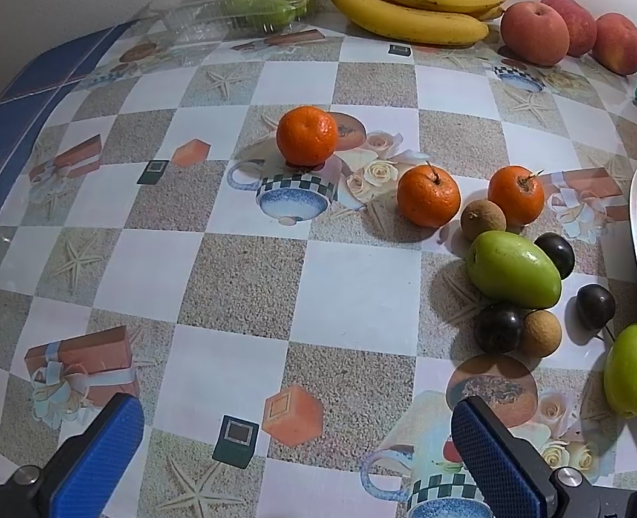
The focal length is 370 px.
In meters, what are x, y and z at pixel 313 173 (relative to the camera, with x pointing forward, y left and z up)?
(0.245, 0.003, 0.057)

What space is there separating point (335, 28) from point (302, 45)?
2.09 inches

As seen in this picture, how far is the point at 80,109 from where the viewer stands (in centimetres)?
31.4

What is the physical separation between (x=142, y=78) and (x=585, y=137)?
16.68 inches

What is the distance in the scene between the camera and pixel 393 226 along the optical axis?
0.722 ft

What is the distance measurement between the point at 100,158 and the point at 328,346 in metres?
0.254

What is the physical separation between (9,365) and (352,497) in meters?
0.249

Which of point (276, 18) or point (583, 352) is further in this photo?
point (276, 18)

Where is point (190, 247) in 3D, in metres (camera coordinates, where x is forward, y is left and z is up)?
(0.225, 0.080, 0.008)

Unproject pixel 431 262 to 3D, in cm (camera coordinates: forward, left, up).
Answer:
(20.7, -6.5, -0.1)

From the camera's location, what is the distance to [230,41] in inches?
13.59

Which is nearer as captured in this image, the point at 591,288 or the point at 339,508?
the point at 339,508

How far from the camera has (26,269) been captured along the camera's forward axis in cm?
23.2

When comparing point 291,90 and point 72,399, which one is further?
point 291,90

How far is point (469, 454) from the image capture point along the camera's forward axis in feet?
0.299

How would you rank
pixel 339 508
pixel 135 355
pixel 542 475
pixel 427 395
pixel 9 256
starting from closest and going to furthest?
1. pixel 542 475
2. pixel 339 508
3. pixel 427 395
4. pixel 135 355
5. pixel 9 256

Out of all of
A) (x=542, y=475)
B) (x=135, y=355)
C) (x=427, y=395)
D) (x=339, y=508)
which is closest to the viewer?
(x=542, y=475)

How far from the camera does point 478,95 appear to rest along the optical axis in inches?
10.61

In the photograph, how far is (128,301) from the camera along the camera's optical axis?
21.0cm

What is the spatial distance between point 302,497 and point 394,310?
4.23 inches

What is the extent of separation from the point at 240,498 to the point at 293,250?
0.460ft

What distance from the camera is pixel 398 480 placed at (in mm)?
152

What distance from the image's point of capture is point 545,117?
258mm
